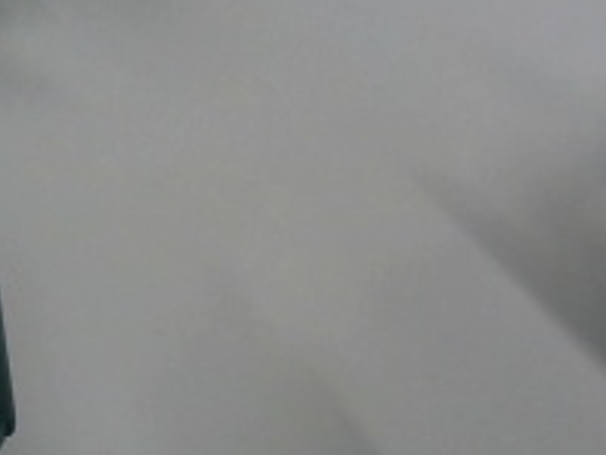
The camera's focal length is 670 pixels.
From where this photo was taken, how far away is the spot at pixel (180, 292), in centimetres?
Looks like 19.2 cm.
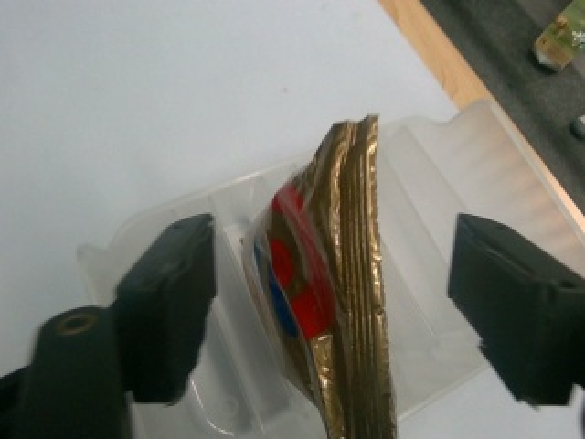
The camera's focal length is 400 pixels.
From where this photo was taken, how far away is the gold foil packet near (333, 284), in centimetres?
Looks like 8.8 cm.
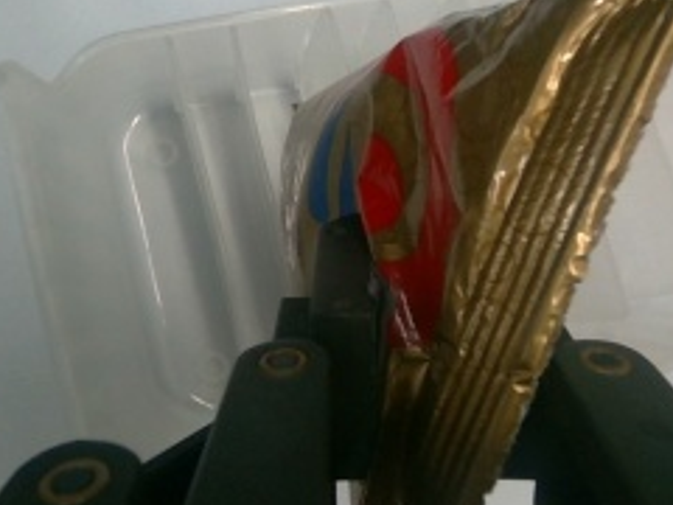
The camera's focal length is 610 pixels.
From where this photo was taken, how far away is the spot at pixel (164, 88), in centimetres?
Looks like 23.9 cm.
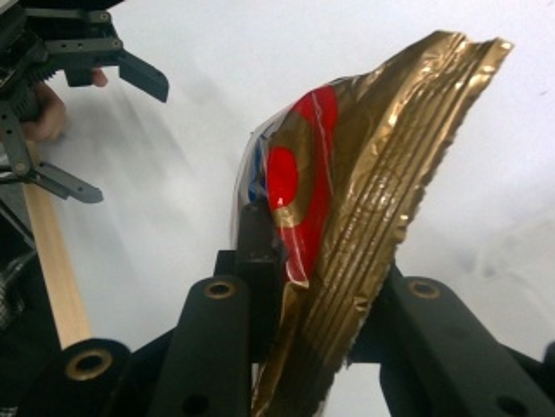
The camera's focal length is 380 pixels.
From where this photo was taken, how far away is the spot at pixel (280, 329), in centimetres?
Looks like 7.7 cm.
